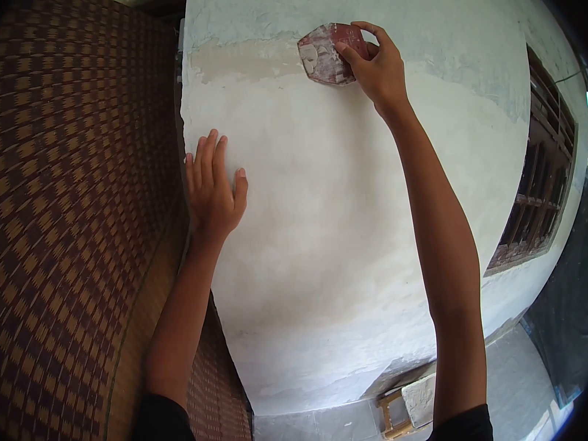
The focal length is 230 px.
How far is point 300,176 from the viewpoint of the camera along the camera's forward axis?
36.5 centimetres

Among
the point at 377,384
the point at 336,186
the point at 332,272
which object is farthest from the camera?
the point at 377,384

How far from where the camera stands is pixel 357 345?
0.68m

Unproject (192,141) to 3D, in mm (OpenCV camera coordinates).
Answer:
(-156, -125, 310)

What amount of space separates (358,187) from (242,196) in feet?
0.66

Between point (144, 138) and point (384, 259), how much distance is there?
0.55 meters

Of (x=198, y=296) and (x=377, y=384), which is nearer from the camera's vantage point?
(x=198, y=296)

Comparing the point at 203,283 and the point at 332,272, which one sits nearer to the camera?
the point at 203,283

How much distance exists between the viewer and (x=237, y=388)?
901 mm

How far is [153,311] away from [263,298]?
0.25 metres

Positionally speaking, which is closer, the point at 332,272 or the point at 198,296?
the point at 198,296

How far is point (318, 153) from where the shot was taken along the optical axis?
35.0cm

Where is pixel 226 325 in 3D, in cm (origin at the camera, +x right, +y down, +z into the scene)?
(-17.8, 28.3, 53.9)

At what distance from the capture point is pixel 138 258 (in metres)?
0.30

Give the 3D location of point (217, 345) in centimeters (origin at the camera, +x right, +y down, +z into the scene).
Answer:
(-29.4, 49.3, 75.7)

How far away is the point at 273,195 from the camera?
378 millimetres

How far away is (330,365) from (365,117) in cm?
83.6

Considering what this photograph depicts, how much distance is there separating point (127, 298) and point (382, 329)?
2.389ft

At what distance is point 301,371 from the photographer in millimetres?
724

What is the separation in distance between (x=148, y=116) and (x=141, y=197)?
157 mm

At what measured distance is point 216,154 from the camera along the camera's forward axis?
0.31 m

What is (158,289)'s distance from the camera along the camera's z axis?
0.36m

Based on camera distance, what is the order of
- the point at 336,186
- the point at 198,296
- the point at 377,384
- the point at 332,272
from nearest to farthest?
1. the point at 198,296
2. the point at 336,186
3. the point at 332,272
4. the point at 377,384
